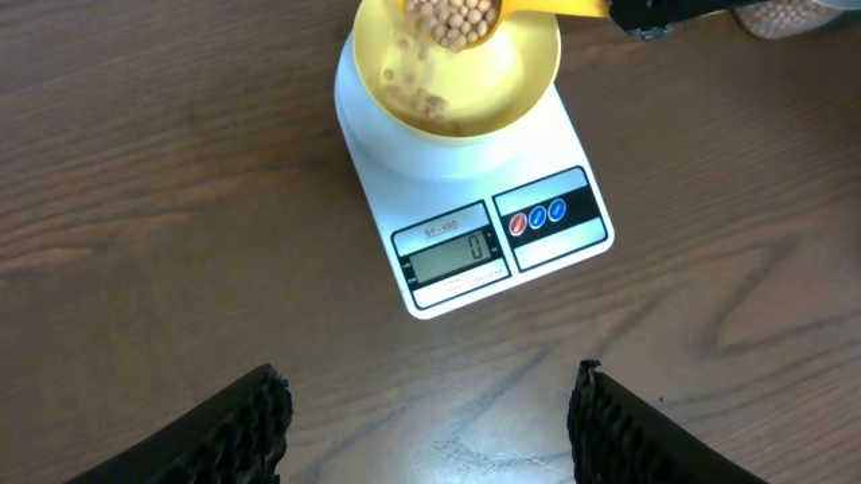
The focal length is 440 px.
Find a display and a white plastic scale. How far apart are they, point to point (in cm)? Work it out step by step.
Display: at (455, 254), depth: about 29.3 cm
White plastic scale: at (489, 209), depth: about 29.5 cm
Difference in the image plane: about 3.8 cm
Depth difference = 29.5 - 29.3 = 0.2 cm
Straight-line distance = sqrt(difference in the image plane^2 + depth difference^2) = sqrt(3.8^2 + 0.2^2) = 3.8 cm
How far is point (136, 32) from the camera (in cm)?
33.6
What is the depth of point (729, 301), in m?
0.309
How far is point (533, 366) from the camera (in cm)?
29.9
